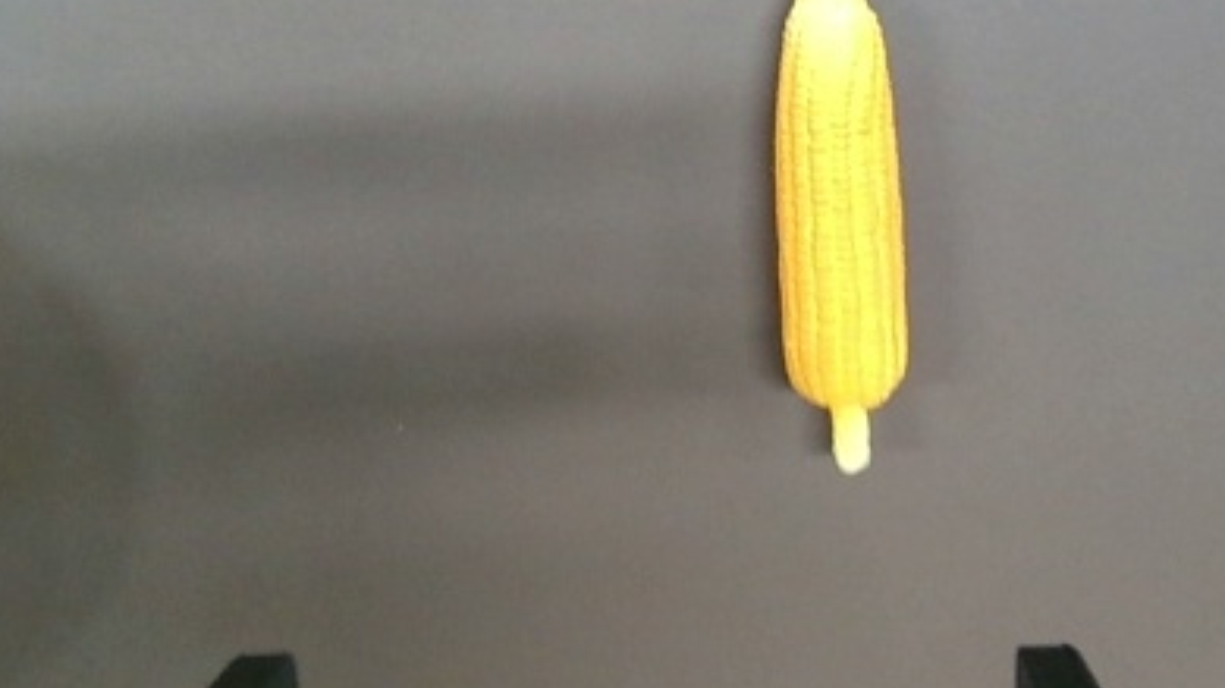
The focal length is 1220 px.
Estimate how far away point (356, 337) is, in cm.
50.9
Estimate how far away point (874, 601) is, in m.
0.531
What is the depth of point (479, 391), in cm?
51.3
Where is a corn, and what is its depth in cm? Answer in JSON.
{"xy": [840, 202], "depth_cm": 45.4}
